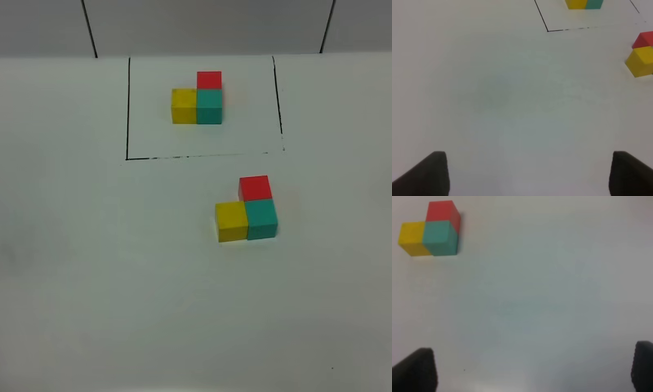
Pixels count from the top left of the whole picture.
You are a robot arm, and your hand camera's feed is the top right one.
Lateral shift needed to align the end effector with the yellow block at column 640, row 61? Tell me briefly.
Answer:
Maybe 0.201m right.
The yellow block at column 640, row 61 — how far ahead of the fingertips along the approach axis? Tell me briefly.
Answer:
Approx. 0.324m.
